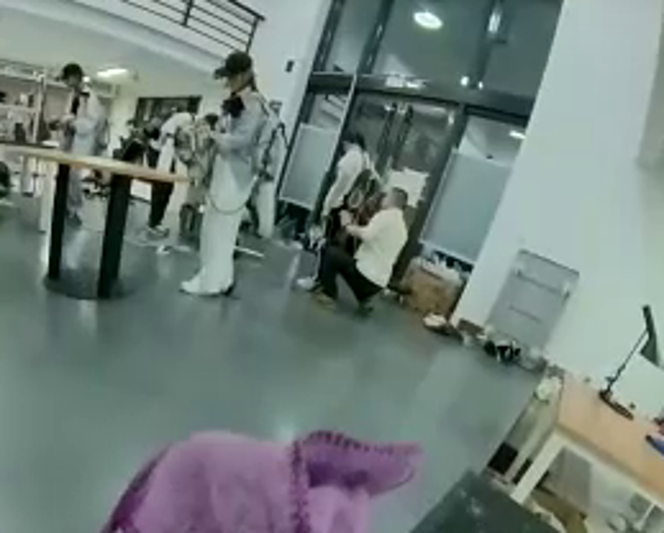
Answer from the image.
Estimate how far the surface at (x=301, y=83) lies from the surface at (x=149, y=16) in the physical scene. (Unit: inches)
90.8
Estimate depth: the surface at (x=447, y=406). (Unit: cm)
210.7
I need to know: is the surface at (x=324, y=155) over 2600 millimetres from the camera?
yes
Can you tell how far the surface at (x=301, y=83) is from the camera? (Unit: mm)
5753
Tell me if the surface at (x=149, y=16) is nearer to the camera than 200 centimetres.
no
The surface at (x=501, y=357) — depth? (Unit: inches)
141.3
